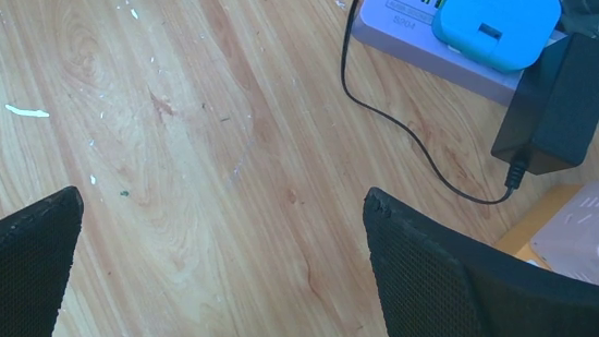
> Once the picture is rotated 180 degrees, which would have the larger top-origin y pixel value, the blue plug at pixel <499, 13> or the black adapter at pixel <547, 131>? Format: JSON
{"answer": "the blue plug"}
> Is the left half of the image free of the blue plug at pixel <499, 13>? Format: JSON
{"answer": "yes"}
